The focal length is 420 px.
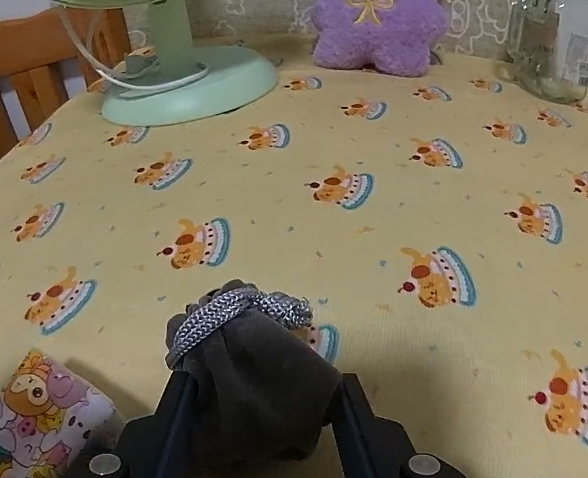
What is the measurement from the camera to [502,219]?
21.2 cm

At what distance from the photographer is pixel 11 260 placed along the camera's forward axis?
20.5 cm

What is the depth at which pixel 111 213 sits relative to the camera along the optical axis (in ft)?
0.761

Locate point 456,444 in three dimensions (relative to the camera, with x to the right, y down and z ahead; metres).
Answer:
(0.057, 0.068, 0.123)

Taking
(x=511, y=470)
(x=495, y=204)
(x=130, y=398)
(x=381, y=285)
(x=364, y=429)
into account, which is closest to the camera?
(x=364, y=429)

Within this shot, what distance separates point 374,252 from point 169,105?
22.2 cm

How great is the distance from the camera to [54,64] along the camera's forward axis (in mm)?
539

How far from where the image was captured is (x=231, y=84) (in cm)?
34.3

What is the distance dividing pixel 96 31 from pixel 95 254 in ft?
1.435

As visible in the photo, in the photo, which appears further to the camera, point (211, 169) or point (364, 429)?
point (211, 169)

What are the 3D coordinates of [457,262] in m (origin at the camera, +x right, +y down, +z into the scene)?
(0.078, 0.010, 0.189)

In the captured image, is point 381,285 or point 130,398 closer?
point 130,398

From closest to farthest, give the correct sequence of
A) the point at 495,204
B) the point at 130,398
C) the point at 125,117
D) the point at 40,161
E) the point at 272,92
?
the point at 130,398, the point at 495,204, the point at 40,161, the point at 125,117, the point at 272,92

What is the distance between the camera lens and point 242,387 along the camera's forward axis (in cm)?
10.6

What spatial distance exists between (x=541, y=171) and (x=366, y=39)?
21.0cm

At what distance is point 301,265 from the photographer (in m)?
0.192

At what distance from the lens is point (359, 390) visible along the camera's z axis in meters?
0.104

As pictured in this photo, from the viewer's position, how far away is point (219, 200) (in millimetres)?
235

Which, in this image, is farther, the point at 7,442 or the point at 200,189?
the point at 200,189

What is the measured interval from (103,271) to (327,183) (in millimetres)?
133

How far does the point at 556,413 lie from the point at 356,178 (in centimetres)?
16.8

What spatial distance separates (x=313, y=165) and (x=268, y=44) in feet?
0.936

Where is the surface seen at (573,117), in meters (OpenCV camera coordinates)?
(0.272, -0.124, 0.330)
